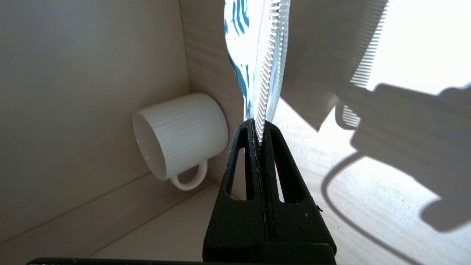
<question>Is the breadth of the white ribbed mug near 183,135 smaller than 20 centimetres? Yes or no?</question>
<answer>yes</answer>
